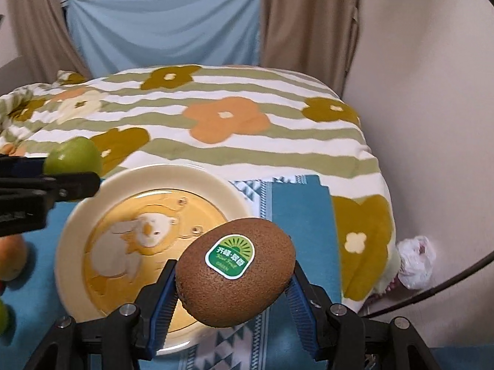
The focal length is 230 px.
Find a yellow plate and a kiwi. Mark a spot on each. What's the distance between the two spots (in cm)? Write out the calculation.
Yellow plate: pixel (118, 238), depth ≈ 22.2 cm
Kiwi: pixel (235, 270), depth ≈ 9.4 cm
Difference across the image ≈ 12.3 cm
Depth difference = 22.2 − 9.4 = 12.8 cm
Straight-line distance = √(difference across the image² + depth difference²) = √(12.3² + 12.8²) = 17.8 cm
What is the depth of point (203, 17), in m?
0.991
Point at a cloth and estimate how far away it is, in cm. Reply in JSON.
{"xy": [192, 19], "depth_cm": 100.1}
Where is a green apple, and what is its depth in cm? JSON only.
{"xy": [77, 155], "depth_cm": 13.8}
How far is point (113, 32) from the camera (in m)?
1.004
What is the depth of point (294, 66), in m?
1.089
